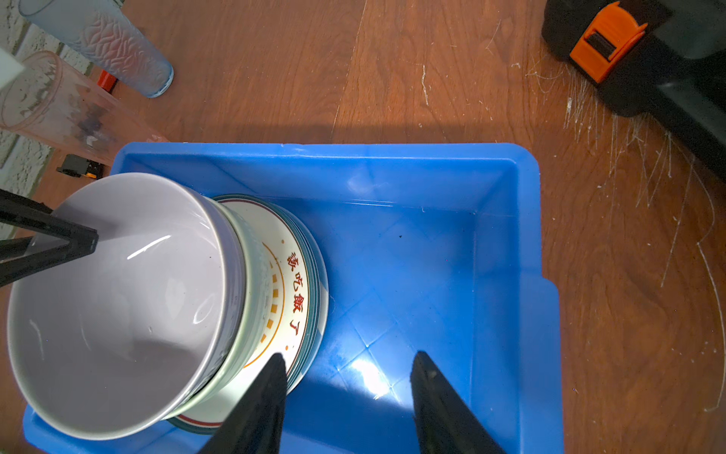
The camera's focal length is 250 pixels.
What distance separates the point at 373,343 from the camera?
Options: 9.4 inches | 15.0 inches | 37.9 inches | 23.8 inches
9.4 inches
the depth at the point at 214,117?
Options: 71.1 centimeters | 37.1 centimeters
37.1 centimeters
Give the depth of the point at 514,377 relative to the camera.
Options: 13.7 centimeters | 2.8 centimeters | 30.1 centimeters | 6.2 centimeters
13.7 centimeters
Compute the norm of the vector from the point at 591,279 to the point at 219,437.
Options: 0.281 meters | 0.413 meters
0.281 meters
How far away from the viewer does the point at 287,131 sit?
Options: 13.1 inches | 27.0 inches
13.1 inches
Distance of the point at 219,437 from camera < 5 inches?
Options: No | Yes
Yes
